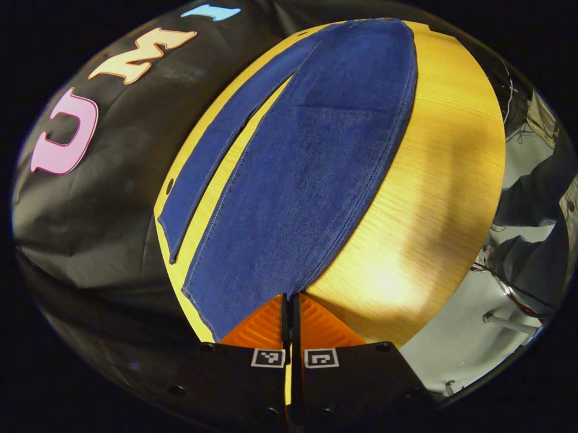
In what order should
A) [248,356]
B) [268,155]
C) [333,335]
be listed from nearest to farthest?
[248,356], [333,335], [268,155]

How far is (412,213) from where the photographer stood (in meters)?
0.10

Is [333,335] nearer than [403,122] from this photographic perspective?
Yes

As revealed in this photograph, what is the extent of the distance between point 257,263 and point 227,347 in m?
0.11

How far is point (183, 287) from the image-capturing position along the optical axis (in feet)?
0.86

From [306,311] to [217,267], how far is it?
0.14m

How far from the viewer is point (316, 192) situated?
0.15m

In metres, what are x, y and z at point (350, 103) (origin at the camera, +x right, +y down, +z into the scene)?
(0.058, -0.125, 0.150)

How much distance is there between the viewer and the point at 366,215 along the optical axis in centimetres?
12.2

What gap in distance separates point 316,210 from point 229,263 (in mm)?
120

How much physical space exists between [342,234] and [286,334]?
0.269ft

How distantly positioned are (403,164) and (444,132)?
50mm

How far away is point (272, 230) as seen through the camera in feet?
0.56

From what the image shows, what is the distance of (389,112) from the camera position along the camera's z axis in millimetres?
123

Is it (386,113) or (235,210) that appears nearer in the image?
(386,113)

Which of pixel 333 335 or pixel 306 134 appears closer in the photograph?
pixel 333 335

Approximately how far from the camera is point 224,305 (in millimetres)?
188

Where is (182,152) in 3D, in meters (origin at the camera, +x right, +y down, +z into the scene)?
(-0.309, -0.212, 0.470)

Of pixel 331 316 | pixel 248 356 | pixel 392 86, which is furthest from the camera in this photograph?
pixel 392 86

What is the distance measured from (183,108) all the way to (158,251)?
0.54 m

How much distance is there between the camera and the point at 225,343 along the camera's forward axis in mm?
72

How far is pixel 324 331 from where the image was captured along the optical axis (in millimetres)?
85

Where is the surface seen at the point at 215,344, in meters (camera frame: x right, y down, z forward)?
(-0.035, 0.066, 0.065)
